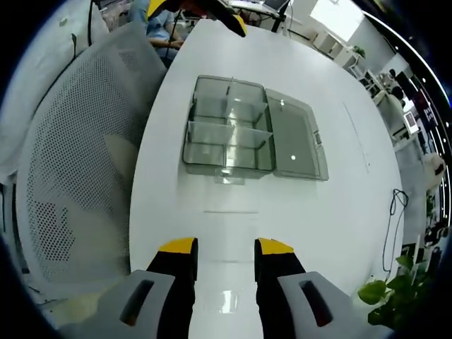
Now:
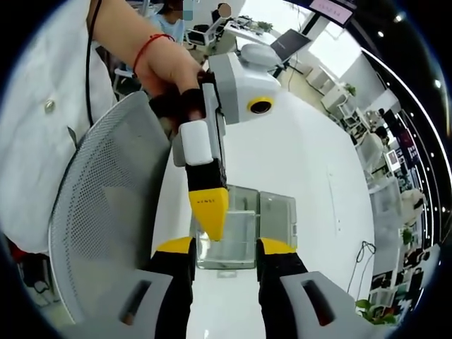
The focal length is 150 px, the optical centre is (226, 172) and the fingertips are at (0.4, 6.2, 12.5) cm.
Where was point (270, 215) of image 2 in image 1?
[283, 116]
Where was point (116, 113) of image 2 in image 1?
[110, 36]
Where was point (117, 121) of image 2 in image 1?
[111, 40]
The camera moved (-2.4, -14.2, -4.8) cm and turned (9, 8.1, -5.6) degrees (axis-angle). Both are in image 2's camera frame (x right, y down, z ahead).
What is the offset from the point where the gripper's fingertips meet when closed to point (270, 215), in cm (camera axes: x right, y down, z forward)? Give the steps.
Same point in image 1: (283, 116)
Lens distortion: too large to triangulate
Estimated depth ≈ 30.8 cm
Right of the camera ≈ 9.5 cm
Down from the camera ≈ 9.4 cm
From the fingertips = (right, down, depth) − fingertips = (9.5, 9.4, 30.8) − (0.4, 6.2, 12.5) = (9.1, 3.2, 18.3) cm
If I closed now, would that point be between the fingertips? no
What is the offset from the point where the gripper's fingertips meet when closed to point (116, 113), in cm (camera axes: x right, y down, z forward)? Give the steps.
Same point in image 1: (110, 36)
Lens distortion: too large to triangulate
Estimated depth ≈ 16.1 cm
Right of the camera ≈ -16.1 cm
Down from the camera ≈ -8.6 cm
From the fingertips = (right, down, depth) − fingertips = (-16.1, -8.6, 16.1) − (0.4, 6.2, 12.5) = (-16.5, -14.8, 3.6) cm
If I closed now, would that point be between the fingertips? no
